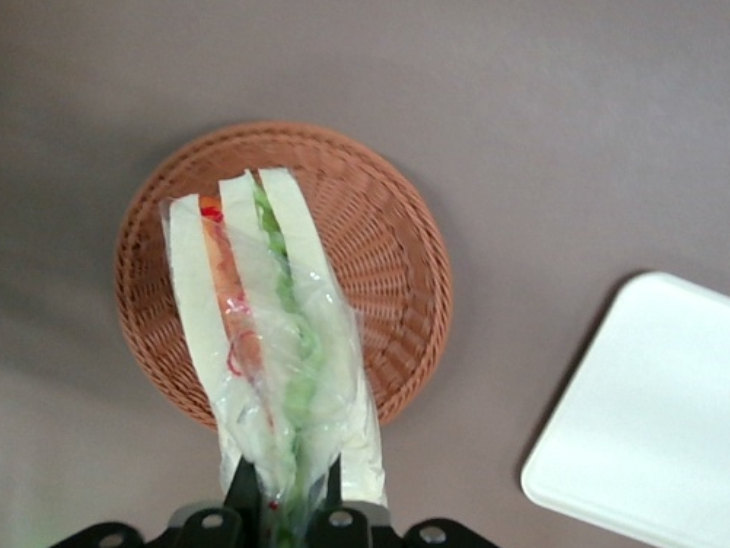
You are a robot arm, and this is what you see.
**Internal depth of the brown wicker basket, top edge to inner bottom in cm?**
4

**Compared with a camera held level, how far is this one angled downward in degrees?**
73

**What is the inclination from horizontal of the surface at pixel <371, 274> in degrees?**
2

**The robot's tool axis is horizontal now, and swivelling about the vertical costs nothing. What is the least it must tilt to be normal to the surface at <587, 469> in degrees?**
89

